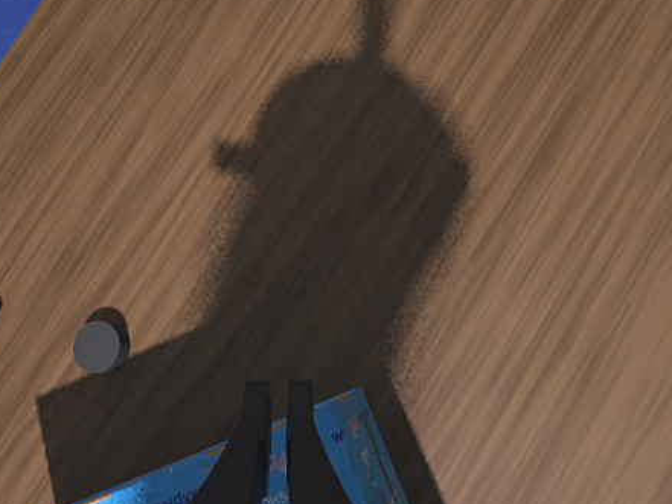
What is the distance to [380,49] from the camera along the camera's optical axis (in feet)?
1.000

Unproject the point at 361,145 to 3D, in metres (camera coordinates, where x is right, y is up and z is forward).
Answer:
(0.013, 0.053, 0.299)

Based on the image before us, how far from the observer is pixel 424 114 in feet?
0.971

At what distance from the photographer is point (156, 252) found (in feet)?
1.011

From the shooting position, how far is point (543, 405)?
26.9 cm

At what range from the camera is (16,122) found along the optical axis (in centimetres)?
33.4

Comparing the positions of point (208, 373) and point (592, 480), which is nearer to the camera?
point (592, 480)

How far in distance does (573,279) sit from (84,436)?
9.63 inches

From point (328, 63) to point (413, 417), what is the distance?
17.9 centimetres

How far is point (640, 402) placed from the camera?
10.39 inches

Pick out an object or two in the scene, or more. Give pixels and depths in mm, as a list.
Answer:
- cap (101, 347): 293 mm

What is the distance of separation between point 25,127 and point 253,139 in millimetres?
139

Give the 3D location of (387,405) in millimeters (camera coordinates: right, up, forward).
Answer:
(23, -69, 279)

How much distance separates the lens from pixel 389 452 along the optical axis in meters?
0.276

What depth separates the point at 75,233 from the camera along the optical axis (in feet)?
1.041

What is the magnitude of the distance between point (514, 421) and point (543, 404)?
0.014 metres
